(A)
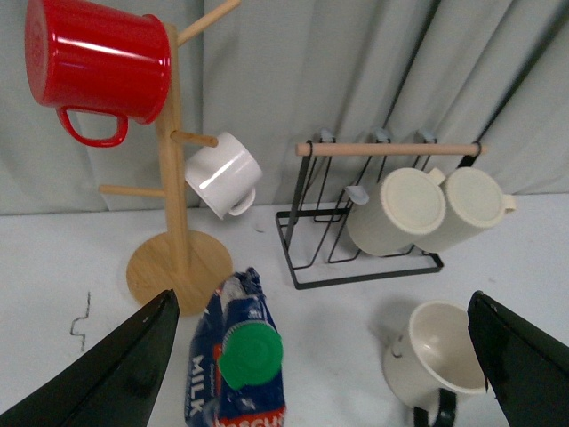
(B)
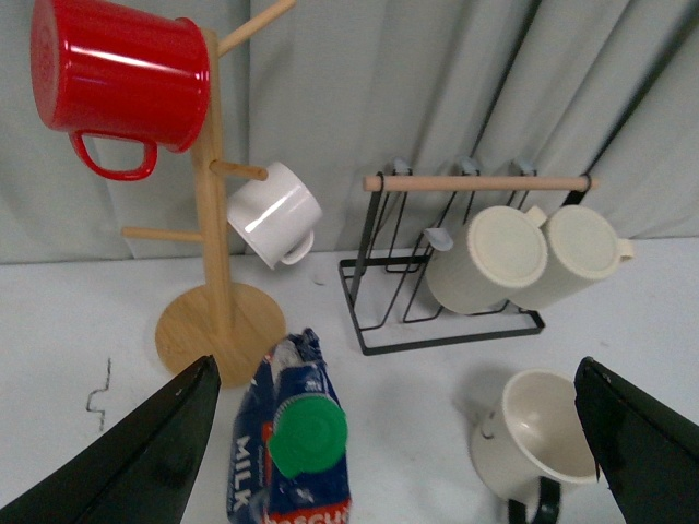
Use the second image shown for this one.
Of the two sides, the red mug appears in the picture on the left.
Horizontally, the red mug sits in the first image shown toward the left.
